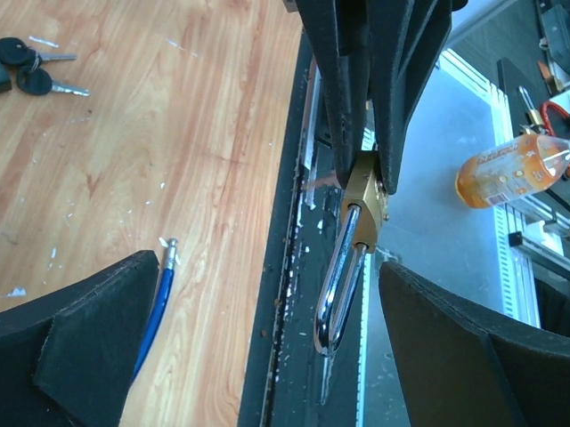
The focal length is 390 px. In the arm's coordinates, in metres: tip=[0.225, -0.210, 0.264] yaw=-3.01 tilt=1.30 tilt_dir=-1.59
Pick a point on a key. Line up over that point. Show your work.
Key: at (35, 82)
Going straight down, the gripper lands at: (134, 325)
Offset right in the image ≈ -0.129 m
Offset up in the image ≈ 0.214 m
Image right, in the arm's axes = (cos(yaw), sin(yaw)) = (cos(-3.01), sin(-3.01)) = (-0.991, -0.131)
Image up, in the arm's axes = (-sin(yaw), cos(yaw)) = (0.131, -0.991)
Move = offset right * image right + offset up * image up = -0.129 * (-0.991, -0.131) + 0.214 * (0.131, -0.991) = (0.156, -0.195) m
New position = tip + move = (0.225, -0.210) + (0.156, -0.195) = (0.381, -0.405) m
Length of the move = sqrt(0.156^2 + (-0.195)^2) = 0.250 m
Already lined up (within 0.02 m)? 0.250 >= 0.02, so no
